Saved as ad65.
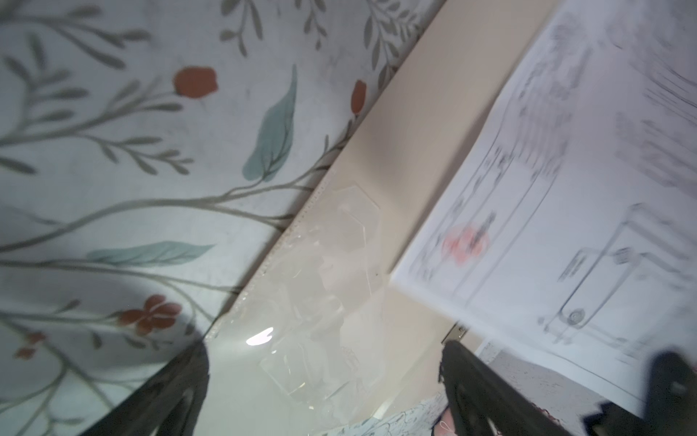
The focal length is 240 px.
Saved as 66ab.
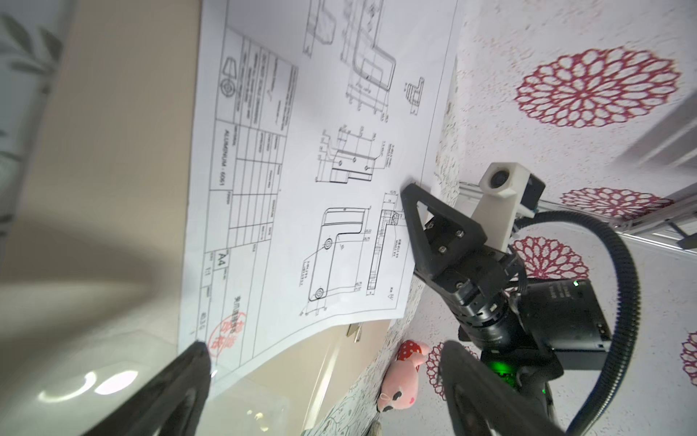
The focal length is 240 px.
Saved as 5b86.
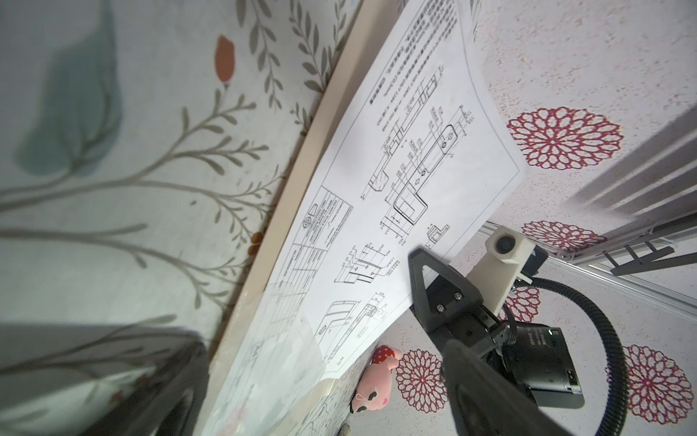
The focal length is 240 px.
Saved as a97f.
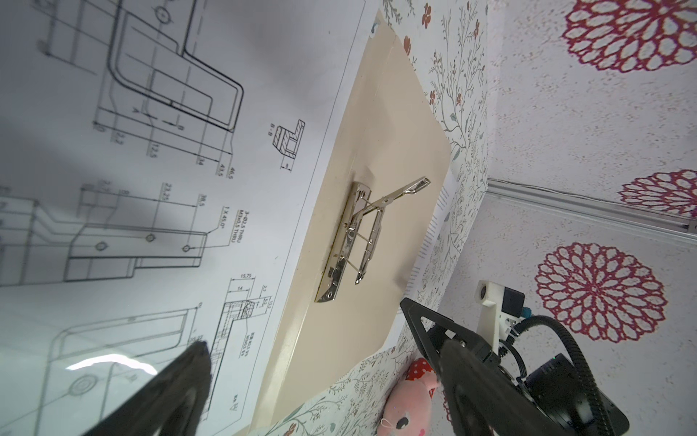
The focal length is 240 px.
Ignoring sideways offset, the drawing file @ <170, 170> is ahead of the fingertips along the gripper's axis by 0.04 metres.
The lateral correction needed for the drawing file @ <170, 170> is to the left.
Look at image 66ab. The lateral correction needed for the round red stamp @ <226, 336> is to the left.
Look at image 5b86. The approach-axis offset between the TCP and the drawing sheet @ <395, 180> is 0.11 metres.
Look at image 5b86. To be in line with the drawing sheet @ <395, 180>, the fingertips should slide 0.05 metres right.
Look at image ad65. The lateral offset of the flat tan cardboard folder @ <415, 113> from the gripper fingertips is 0.04 metres right.
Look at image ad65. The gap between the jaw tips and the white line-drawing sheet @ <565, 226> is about 0.18 metres.
